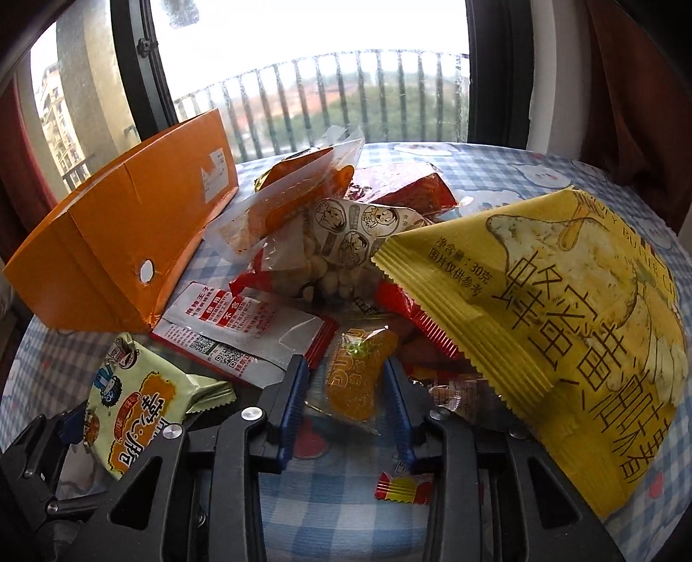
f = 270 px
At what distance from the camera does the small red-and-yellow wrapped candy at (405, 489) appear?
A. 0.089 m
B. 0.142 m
A. 0.089 m
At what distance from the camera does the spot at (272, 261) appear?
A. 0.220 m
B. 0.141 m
B. 0.141 m
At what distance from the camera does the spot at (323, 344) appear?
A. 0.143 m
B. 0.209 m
A. 0.143 m
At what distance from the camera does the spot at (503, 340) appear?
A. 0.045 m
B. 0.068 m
B. 0.068 m
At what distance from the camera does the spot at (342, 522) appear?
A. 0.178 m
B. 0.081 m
B. 0.081 m
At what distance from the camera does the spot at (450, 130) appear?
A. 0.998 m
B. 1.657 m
B. 1.657 m
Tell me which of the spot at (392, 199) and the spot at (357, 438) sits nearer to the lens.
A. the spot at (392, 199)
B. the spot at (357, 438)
B. the spot at (357, 438)
